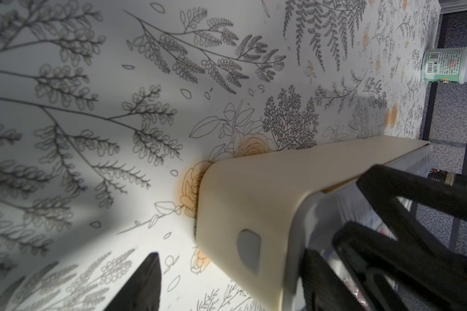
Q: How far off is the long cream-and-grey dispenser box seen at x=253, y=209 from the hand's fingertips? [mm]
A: roughly 21 mm
